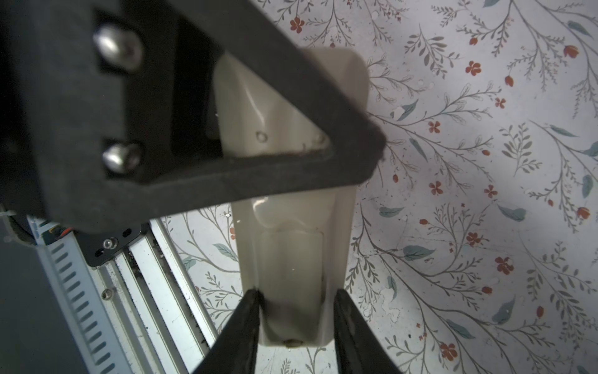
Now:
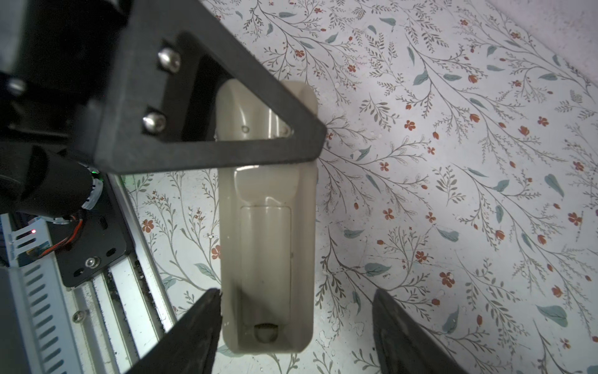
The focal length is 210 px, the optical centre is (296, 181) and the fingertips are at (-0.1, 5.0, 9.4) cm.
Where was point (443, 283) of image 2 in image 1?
[498, 269]
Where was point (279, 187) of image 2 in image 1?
[310, 211]
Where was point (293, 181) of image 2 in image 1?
[327, 202]
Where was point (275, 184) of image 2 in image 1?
[304, 208]
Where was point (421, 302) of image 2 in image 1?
[469, 289]
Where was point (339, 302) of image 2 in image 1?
[372, 287]
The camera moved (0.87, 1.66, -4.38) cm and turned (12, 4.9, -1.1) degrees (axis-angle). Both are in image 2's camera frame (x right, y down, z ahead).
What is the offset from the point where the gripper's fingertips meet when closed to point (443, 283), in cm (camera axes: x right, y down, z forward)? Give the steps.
Match in image 1: (498, 269)
Lens distortion: small
Corrected for the turn = (498, 269) rotated by (-12, -4.9, 1.1) degrees = (484, 321)
Parallax in x = 484 − 443 = 41 px
Pixels from centre = 484 − 296 = 188 px
Depth = (focal length × move right − pixels from centre × move ahead) ÷ parallax = (210 × 0.87 − 188 × (-4.38)) ÷ 41 = (182.7 − (-823.44)) ÷ 41 = 1006.14 ÷ 41 = 24.5 cm
Right of the camera ≈ 17.2 cm
Down from the camera ≈ 11.2 cm
Offset = (right, down, depth) − fingertips = (17.2, 11.2, 24.5) − (-0.1, 5.0, 9.4) = (17.3, 6.2, 15.1) cm
Would closing now pinch that exact spot? no
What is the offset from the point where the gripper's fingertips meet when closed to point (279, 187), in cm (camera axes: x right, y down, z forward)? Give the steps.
Match in image 1: (310, 211)
Lens distortion: small
Corrected for the turn = (310, 211) rotated by (-12, -4.9, 1.1) degrees = (291, 258)
Parallax in y = 258 − 187 = 71 px
Pixels from centre = 258 − 181 = 77 px
Depth = (focal length × move down − pixels from centre × move ahead) ÷ parallax = (210 × 1.66 − 77 × (-4.38)) ÷ 71 = (348.6 − (-337.26)) ÷ 71 = 685.86 ÷ 71 = 9.7 cm
Right of the camera = (x − centre x) × depth ÷ focal length = (279 − 296) × 9.7 ÷ 210 = -0.8 cm
Down from the camera = (y − centre y) × depth ÷ focal length = (187 − 181) × 9.7 ÷ 210 = 0.3 cm
Offset = (right, down, depth) − fingertips = (-0.8, 0.3, 9.7) − (-0.1, 5.0, 9.4) = (-0.7, -4.7, 0.3) cm
Would closing now pinch that exact spot? no
